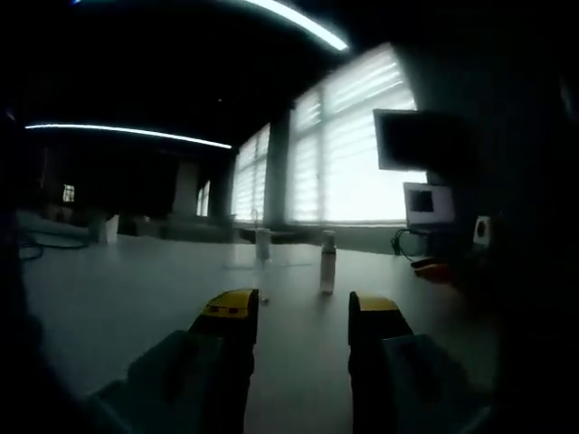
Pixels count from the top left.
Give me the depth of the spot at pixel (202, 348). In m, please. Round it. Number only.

0.05

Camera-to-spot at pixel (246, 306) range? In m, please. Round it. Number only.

0.09

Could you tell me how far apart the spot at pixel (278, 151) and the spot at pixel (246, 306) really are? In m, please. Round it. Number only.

2.94

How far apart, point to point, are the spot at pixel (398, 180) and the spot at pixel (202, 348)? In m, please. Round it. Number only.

1.54

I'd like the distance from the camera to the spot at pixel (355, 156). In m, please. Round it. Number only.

1.70

